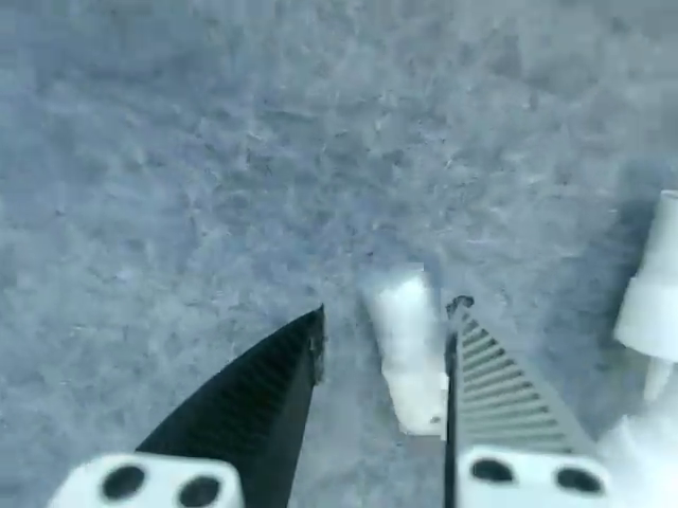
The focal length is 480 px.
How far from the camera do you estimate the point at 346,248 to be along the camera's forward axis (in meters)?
0.134

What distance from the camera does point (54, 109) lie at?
0.429ft

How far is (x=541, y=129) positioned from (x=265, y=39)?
7.5 centimetres

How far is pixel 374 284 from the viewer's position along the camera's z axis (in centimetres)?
13.6

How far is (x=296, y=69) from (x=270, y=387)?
80 millimetres

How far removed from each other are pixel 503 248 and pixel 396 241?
2.9cm

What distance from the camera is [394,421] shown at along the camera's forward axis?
14.4 centimetres

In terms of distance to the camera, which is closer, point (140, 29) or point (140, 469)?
point (140, 469)

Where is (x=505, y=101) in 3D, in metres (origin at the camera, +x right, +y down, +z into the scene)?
(0.043, -0.039, 0.124)

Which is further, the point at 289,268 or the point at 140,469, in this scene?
the point at 289,268

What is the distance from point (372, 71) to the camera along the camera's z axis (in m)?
0.124

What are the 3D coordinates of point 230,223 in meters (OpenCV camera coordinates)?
(-0.031, -0.008, 0.134)

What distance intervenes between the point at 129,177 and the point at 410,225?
79 mm

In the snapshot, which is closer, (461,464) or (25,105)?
(461,464)

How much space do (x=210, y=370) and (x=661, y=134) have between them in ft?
0.460

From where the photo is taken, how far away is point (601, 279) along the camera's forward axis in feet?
0.432

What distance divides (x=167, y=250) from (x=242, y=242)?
2.2 centimetres

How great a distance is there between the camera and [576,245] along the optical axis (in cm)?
13.0

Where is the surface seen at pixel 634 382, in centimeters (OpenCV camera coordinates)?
(8.4, 3.7, 13.7)

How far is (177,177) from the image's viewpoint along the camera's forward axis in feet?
0.435

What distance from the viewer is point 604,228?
0.129m
